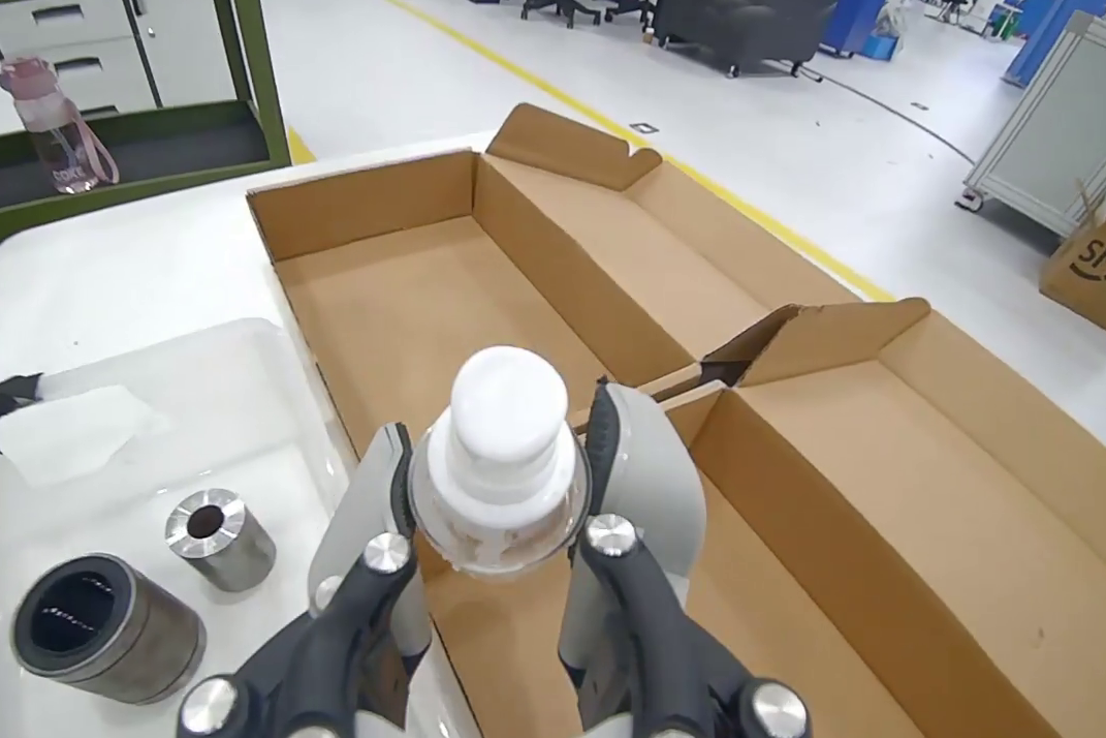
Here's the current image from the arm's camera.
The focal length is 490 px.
Let's figure out how wide the metal sleeve at <111, 628> is.
around 2.2 inches

I'd like the real length of the metal sleeve at <111, 628>, please.
around 3.2 inches

Camera-to-metal sleeve at <111, 628> range?
around 7.5 inches

